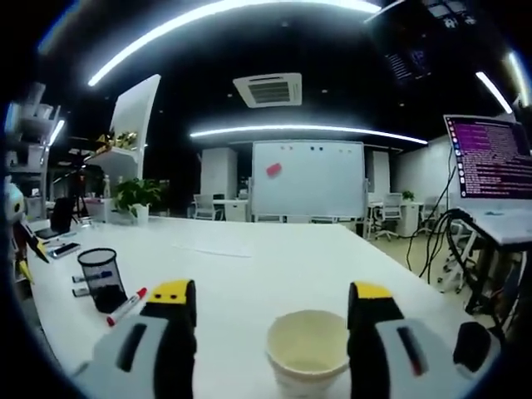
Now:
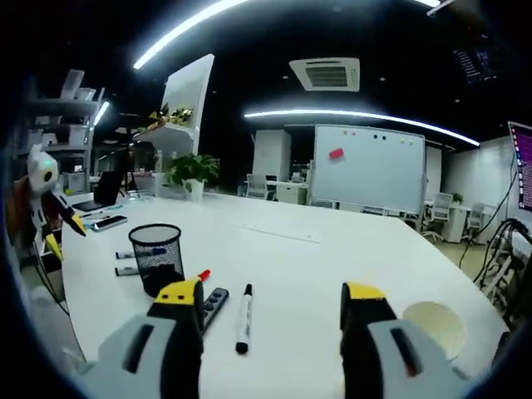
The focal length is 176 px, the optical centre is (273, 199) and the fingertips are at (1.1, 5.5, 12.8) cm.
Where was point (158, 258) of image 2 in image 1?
[106, 280]
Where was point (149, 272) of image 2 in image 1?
[98, 292]
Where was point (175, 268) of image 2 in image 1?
[120, 288]
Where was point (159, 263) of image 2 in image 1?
[105, 284]
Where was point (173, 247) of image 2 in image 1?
[112, 268]
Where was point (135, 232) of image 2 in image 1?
[83, 255]
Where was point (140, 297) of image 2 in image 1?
[94, 314]
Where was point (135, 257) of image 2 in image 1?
[86, 279]
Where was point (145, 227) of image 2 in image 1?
[91, 251]
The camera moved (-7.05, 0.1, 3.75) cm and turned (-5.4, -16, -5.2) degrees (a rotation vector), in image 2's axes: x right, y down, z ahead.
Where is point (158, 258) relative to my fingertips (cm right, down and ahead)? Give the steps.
Same point in image 1: (106, 280)
Lens distortion: too large to triangulate
Depth ≈ 19.1 cm
Right of the camera ≈ -15.7 cm
Down from the camera ≈ 8.0 cm
From the fingertips = (right, down, depth) - fingertips = (-15.7, 8.0, 19.1) - (1.1, 5.5, 12.8) = (-16.8, 2.5, 6.3) cm
Between the fingers? no
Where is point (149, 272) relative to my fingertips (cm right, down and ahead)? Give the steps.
Same point in image 1: (98, 292)
Lens distortion: too large to triangulate
Depth ≈ 18.7 cm
Right of the camera ≈ -17.7 cm
Down from the camera ≈ 10.3 cm
From the fingertips = (right, down, depth) - fingertips = (-17.7, 10.3, 18.7) - (1.1, 5.5, 12.8) = (-18.8, 4.8, 5.9) cm
Between the fingers? no
